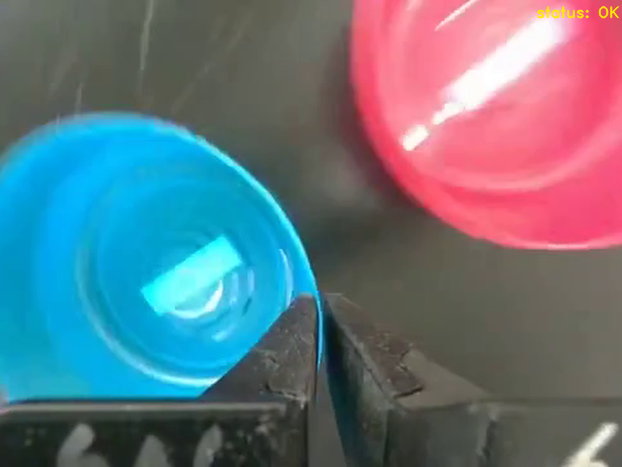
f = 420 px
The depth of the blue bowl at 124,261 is 6 inches.
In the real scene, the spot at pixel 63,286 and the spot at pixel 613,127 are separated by 9 inches, point to point.
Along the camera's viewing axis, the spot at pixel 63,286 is 6 inches out.
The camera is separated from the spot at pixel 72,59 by 7 inches.
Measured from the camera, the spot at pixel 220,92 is 7 inches away.
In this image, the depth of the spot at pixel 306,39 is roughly 7 inches.
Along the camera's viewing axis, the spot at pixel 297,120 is 7 inches out.
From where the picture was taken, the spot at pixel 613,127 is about 7 inches away.
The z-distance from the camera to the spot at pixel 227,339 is 7 inches.
